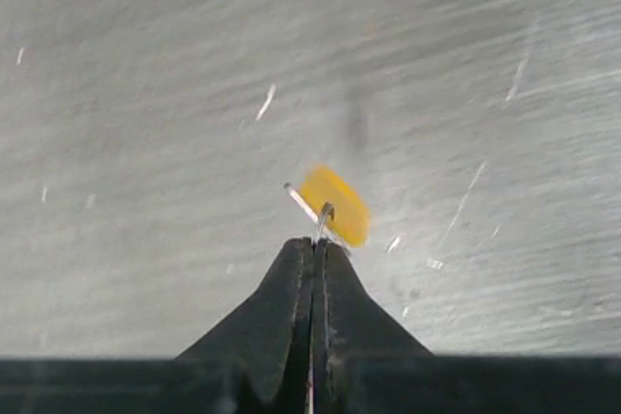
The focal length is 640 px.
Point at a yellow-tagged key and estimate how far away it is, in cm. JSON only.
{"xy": [321, 189], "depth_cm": 24.1}
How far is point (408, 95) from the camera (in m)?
0.23
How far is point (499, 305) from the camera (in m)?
0.25
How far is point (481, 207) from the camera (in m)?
0.24
